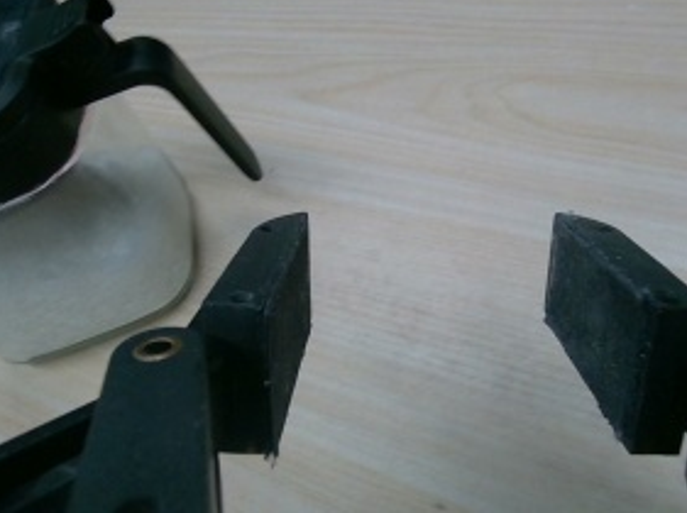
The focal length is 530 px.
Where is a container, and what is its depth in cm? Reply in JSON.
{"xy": [3, 172], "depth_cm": 12.1}
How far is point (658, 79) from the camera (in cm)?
20.1
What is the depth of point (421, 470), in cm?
13.4
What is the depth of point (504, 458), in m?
0.132
